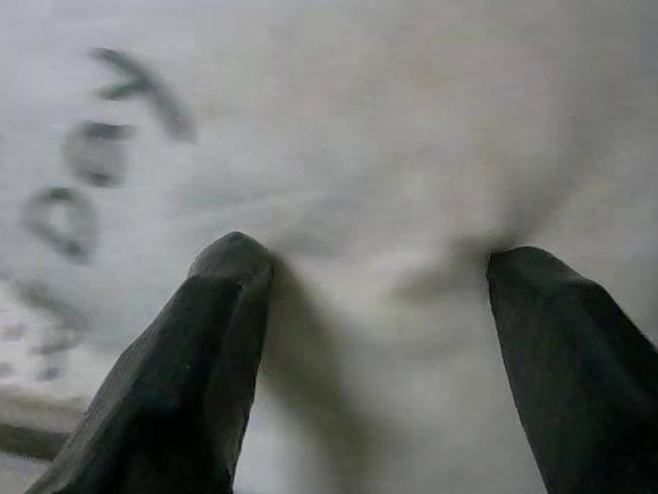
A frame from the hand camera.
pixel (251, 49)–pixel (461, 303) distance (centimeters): 7
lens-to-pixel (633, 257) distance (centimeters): 10
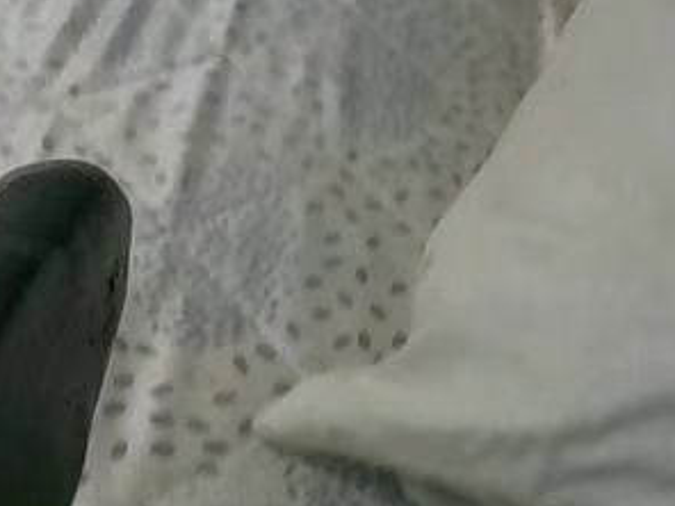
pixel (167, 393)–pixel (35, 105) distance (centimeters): 17
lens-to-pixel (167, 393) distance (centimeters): 35
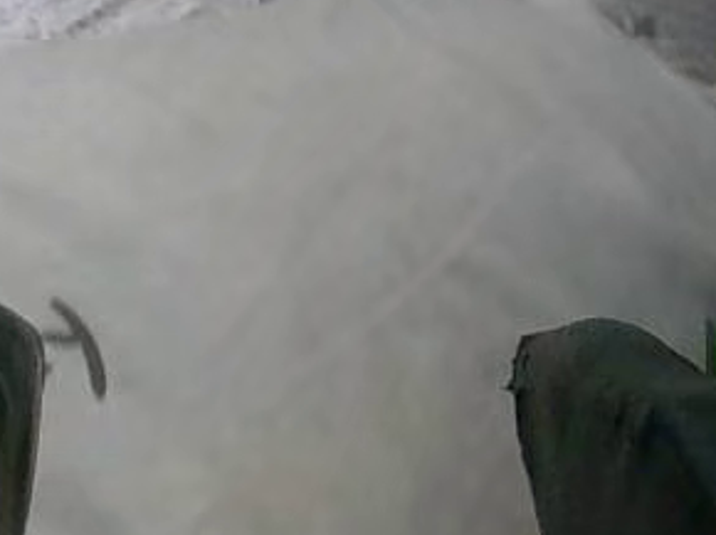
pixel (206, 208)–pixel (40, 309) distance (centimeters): 6
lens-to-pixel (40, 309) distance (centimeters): 28
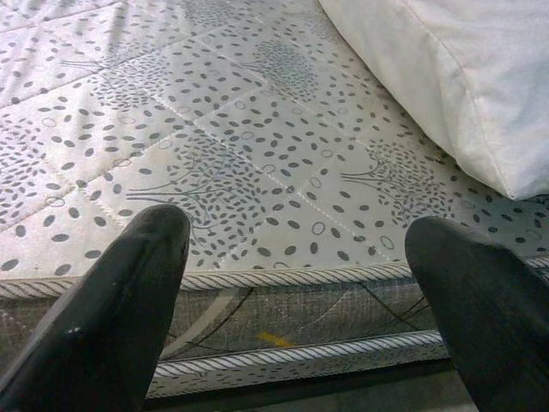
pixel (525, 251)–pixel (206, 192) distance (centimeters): 24
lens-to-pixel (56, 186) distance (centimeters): 23
